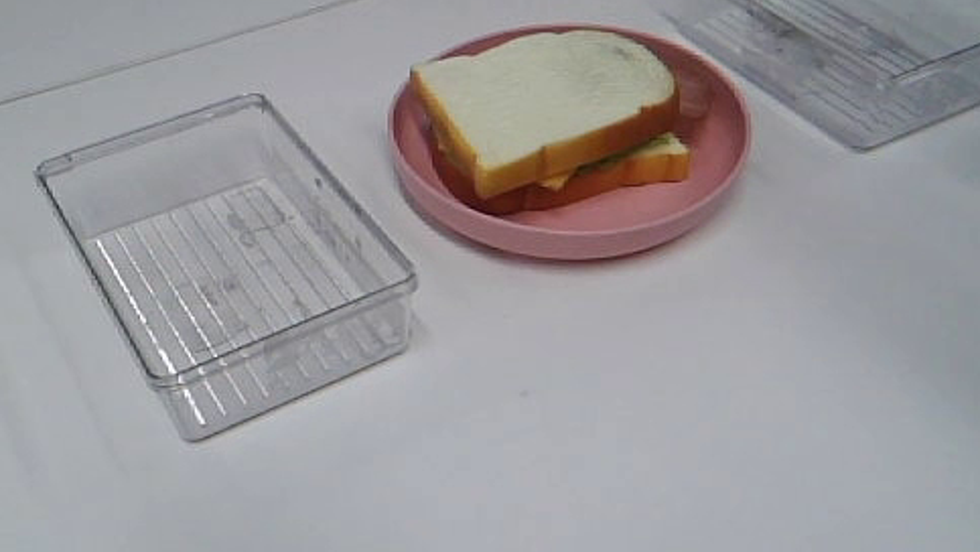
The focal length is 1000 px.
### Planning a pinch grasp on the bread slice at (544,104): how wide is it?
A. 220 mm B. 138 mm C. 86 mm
B

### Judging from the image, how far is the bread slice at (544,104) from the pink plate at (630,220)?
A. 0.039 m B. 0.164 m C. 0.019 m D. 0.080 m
D

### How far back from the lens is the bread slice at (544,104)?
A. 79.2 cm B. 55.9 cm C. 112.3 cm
B

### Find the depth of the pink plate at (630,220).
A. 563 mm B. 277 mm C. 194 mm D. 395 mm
A

